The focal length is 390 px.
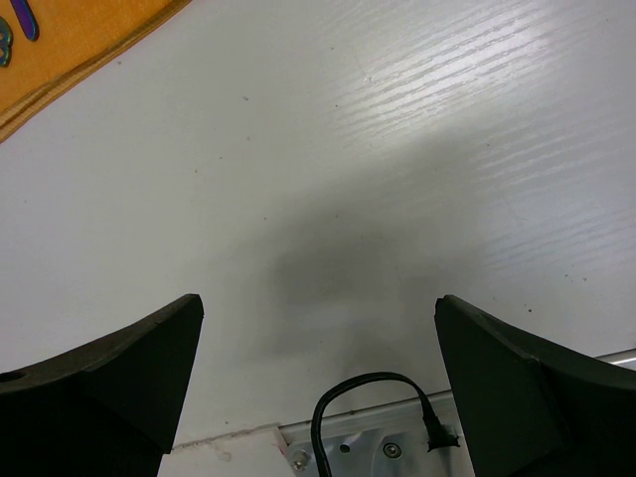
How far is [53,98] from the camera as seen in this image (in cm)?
22.8

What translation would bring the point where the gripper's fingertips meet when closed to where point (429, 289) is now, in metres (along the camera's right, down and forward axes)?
(0.057, 0.003, 0.055)

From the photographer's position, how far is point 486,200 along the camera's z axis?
0.19 m

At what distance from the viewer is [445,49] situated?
17.3 cm

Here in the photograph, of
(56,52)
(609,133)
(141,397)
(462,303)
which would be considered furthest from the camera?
(56,52)

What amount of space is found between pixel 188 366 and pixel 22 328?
0.782ft

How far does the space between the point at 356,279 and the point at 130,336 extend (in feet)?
0.43

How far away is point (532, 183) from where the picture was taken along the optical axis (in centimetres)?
17.9

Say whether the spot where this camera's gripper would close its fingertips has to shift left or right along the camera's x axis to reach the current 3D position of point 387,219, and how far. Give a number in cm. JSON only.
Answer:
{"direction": "right", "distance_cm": 3.4}

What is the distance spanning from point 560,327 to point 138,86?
0.26 meters

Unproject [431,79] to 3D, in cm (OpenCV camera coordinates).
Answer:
(4.9, -7.5, 17.8)

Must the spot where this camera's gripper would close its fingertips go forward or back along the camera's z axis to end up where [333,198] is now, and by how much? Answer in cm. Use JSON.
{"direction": "forward", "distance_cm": 5.5}

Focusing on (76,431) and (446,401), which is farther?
(446,401)

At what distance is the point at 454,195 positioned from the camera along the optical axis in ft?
0.62

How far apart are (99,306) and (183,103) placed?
0.493 ft

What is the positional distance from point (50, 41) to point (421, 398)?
282 mm

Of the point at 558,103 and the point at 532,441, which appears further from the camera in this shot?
the point at 558,103

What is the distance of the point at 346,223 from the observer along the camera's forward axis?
20.5 centimetres

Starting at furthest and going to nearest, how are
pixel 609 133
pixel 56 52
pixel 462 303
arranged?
1. pixel 56 52
2. pixel 609 133
3. pixel 462 303

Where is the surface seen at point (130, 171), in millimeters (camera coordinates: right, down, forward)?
(-115, -42, 229)

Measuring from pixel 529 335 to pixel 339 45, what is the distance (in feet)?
0.50

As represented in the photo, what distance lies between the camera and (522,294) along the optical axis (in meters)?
0.19

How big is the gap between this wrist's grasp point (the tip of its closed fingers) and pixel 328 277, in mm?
68

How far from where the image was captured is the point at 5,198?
0.846 ft

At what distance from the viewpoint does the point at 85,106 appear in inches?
8.86

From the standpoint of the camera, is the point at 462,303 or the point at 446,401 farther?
the point at 446,401

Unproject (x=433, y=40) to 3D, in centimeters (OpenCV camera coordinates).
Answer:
(4.8, -9.1, 17.3)
